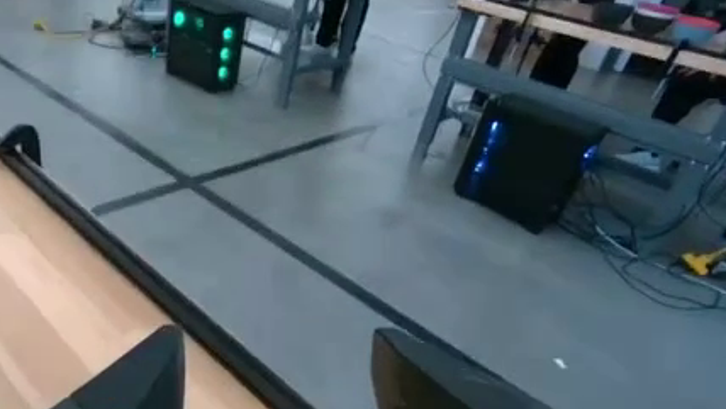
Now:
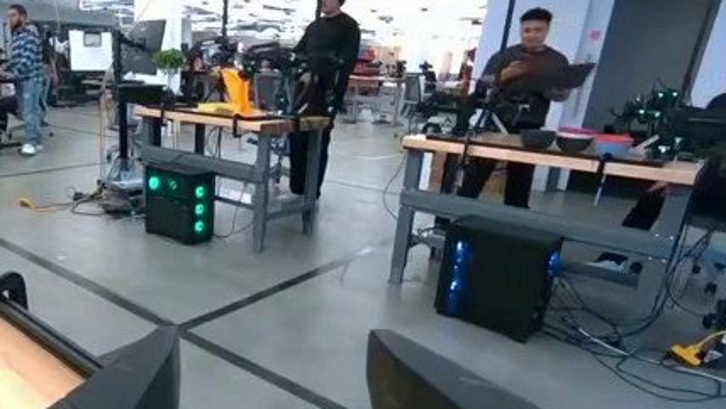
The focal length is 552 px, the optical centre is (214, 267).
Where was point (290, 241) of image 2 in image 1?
[317, 99]
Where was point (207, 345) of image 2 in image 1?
[220, 202]
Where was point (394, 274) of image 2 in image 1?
[419, 147]
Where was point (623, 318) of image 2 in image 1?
[644, 220]
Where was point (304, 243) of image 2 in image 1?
[331, 103]
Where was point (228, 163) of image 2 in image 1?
[261, 4]
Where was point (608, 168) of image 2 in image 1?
[680, 58]
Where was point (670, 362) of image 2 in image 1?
[677, 269]
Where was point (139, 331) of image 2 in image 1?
[152, 182]
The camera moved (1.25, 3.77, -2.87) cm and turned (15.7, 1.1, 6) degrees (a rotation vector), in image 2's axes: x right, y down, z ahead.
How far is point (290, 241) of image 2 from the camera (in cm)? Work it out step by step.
Same point in image 1: (317, 99)
Lens distortion: small
Corrected for the turn = (317, 99) rotated by (-15.7, -1.1, -6) degrees = (292, 246)
Shift in y = 246 − 241 = 5 px, too small to triangulate
Depth ≈ 384.1 cm
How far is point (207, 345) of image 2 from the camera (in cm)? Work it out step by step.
Same point in image 1: (220, 202)
Lens distortion: small
Corrected for the turn = (220, 202) rotated by (-15.7, -1.1, -6) degrees = (210, 354)
Shift in y = 354 − 345 = 9 px, too small to triangulate
Depth ≈ 245.9 cm
